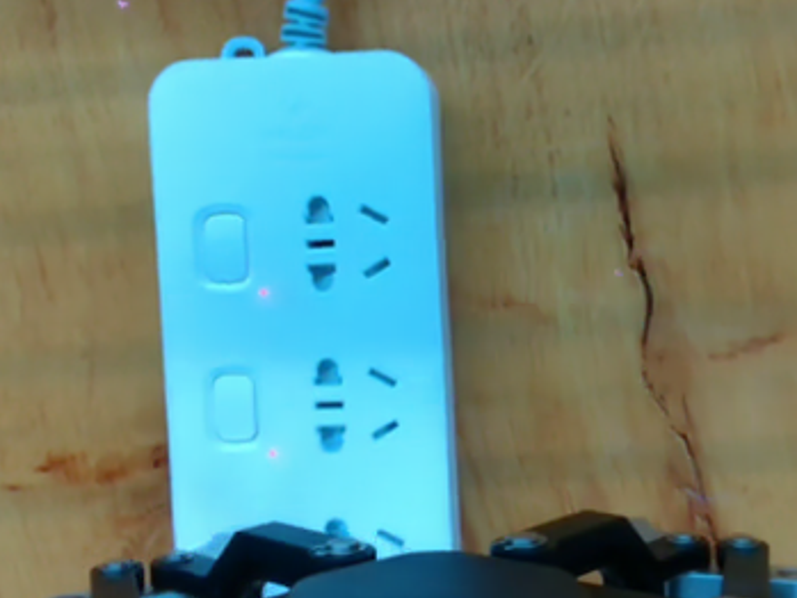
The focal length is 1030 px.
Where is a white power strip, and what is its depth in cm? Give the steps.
Location: (298, 138)
Edges: (161, 305), (444, 291)
Span in the image = √((444 - 161)² + (305 - 291)²) = 283 px
True span ≈ 7.4 cm
Depth = focal length · true span / span in the image = 1030 · 7.4 / 283 = 26.9 cm
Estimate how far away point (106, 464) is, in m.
0.304
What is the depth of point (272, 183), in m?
0.265
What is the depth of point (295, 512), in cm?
27.0
